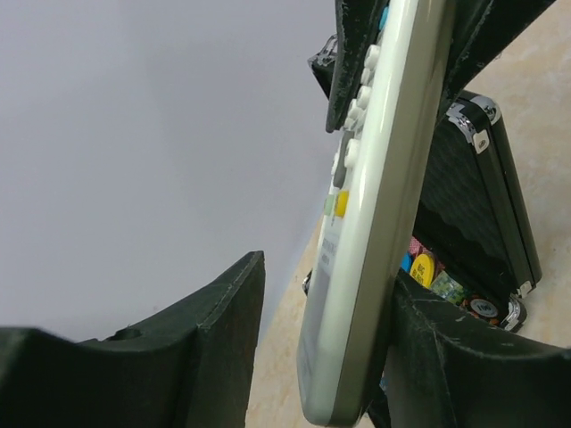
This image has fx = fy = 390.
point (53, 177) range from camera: 578mm
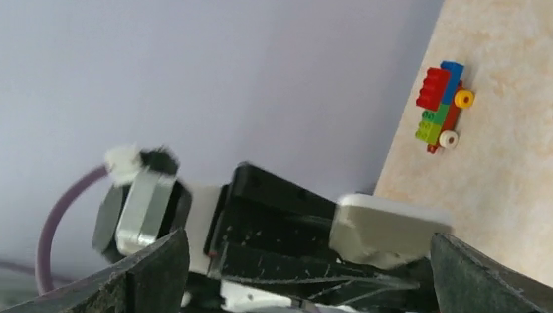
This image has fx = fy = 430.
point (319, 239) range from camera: 308mm
